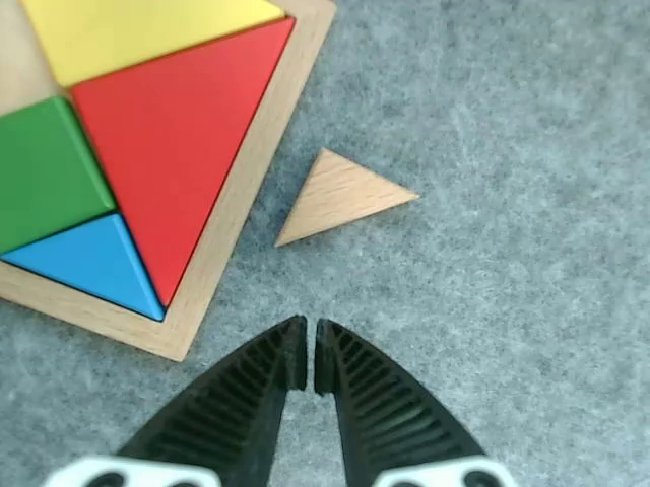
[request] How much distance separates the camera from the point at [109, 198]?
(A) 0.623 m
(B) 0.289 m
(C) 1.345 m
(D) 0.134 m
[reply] D
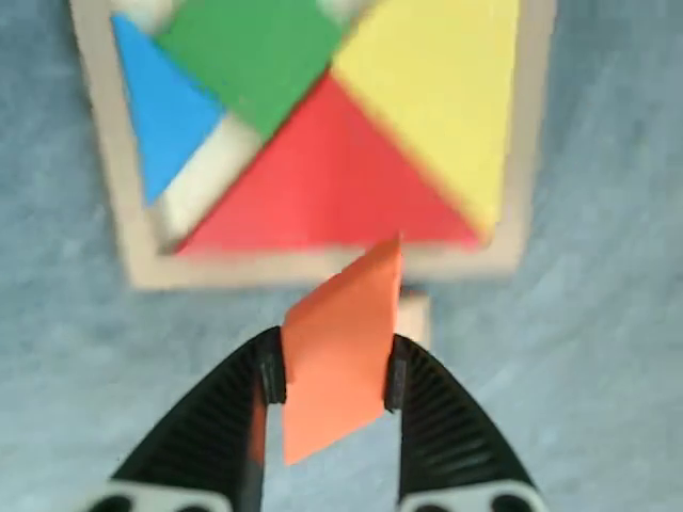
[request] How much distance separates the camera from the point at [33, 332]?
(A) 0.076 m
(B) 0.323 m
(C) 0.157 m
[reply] C
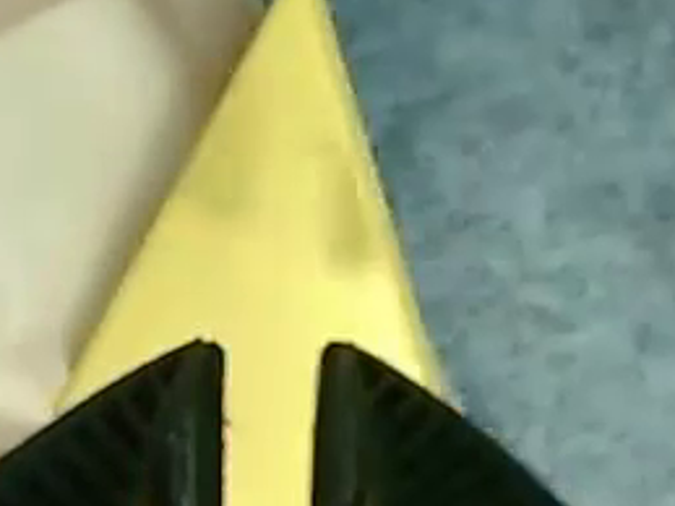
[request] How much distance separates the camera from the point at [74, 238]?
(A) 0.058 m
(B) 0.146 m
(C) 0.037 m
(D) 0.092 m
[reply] B
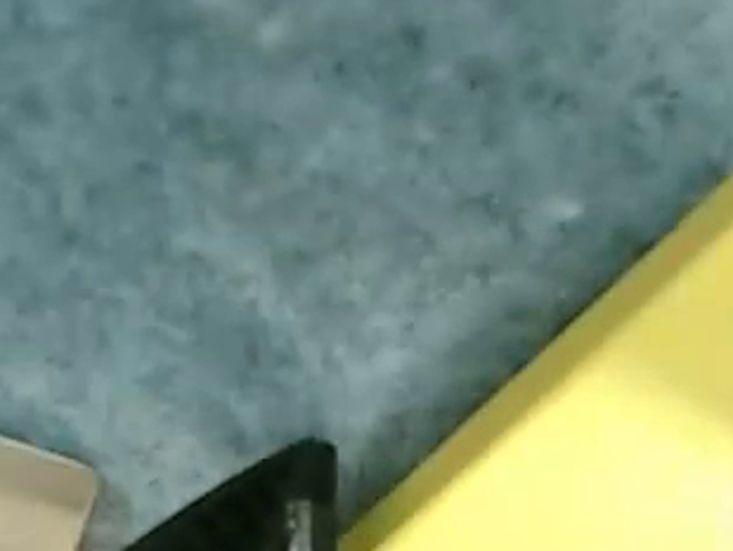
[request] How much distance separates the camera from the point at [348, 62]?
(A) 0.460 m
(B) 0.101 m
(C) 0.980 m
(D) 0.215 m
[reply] B
